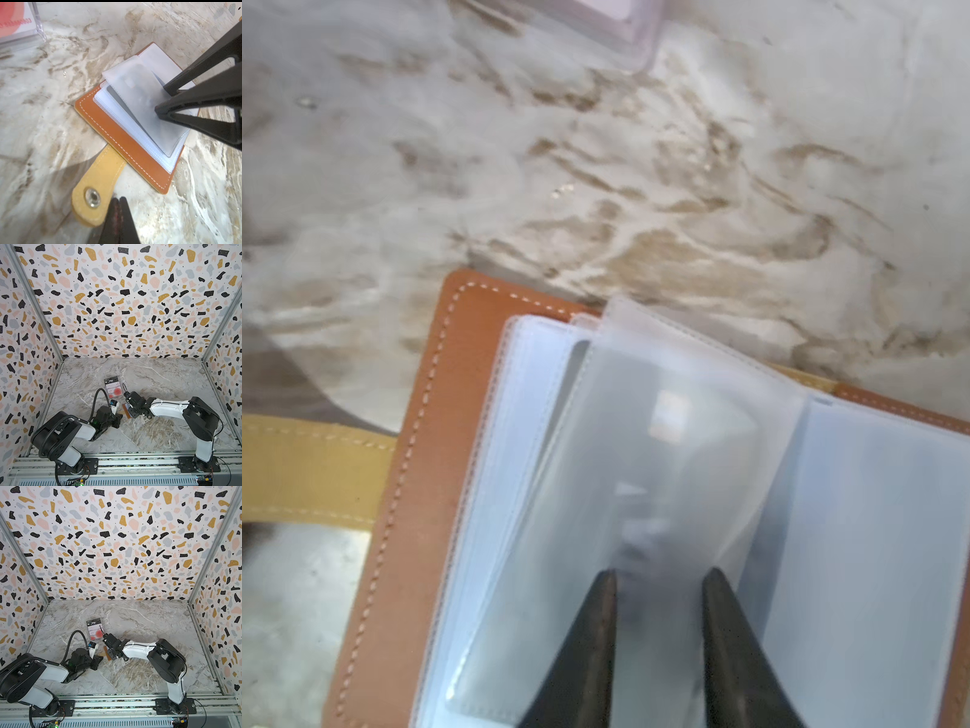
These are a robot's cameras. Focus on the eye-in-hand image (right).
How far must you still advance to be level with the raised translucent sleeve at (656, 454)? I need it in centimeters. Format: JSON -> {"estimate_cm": 1.6}
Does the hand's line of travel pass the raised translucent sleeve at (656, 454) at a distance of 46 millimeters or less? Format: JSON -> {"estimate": true}
